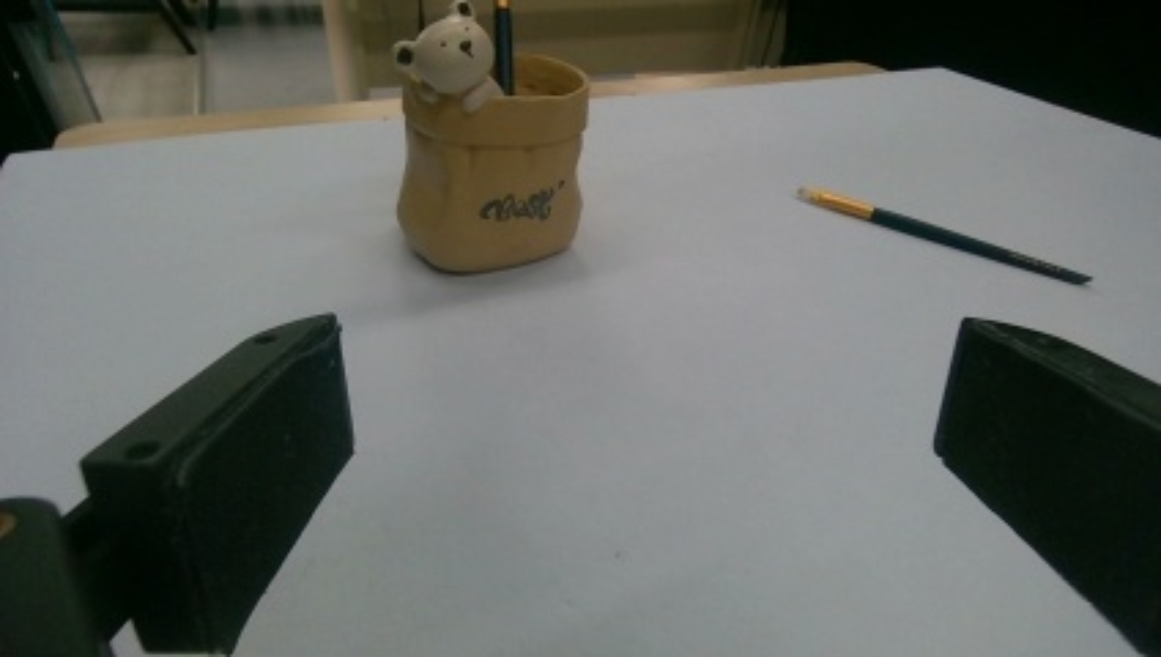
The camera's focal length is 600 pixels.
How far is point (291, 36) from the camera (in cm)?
303.1
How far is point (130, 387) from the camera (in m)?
0.199
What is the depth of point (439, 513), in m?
0.172
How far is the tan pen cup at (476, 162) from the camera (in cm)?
25.1
